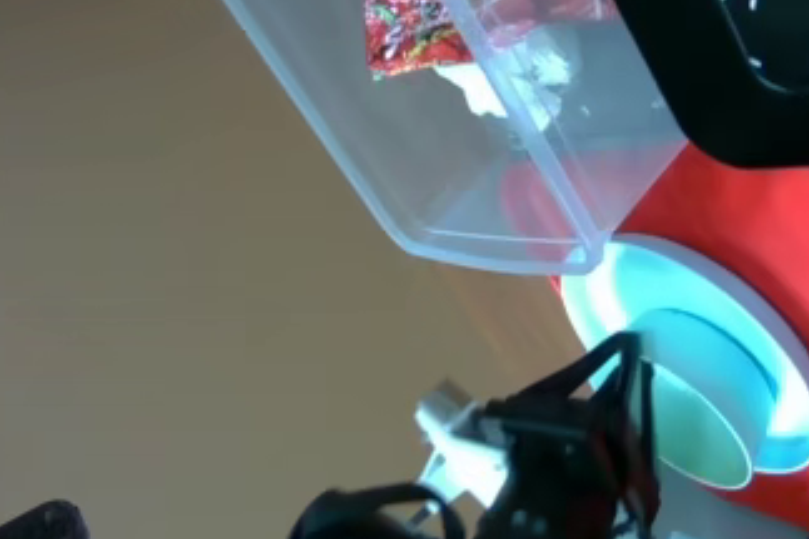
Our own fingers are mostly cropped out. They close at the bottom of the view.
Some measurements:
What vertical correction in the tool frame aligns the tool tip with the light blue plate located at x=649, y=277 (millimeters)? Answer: 140 millimeters down.
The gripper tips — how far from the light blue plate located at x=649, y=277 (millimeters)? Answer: 378 millimeters.
